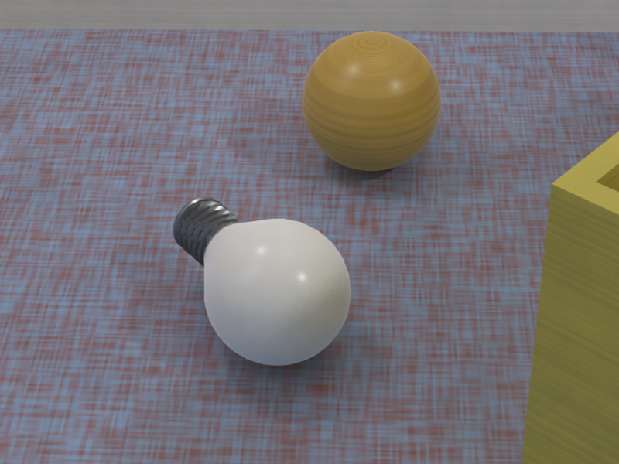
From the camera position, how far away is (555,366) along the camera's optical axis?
0.43 meters

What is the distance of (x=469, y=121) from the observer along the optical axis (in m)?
0.72

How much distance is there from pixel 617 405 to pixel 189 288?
252 millimetres

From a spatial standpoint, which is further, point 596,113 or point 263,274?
point 596,113

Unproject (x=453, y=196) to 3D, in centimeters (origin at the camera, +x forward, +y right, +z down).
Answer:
(67.3, 6.9, -1.7)

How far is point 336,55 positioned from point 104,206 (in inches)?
5.16

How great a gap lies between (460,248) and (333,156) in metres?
0.08

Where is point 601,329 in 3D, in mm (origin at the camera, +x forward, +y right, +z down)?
(406, 84, 28)

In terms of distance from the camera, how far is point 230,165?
0.70 m

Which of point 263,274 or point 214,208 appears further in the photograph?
point 214,208

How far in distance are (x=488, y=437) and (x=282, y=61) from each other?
29.6cm

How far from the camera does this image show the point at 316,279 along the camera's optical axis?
21.64 inches

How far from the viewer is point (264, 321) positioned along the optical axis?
54.7 centimetres

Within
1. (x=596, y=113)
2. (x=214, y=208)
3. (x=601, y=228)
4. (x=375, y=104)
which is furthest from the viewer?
(x=596, y=113)

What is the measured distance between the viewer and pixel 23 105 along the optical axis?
0.74 m

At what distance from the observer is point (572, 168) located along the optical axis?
39.8 centimetres

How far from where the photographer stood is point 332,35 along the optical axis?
0.79 metres

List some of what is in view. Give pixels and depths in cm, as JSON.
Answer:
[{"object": "bulb", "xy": [266, 282], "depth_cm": 54.5}]
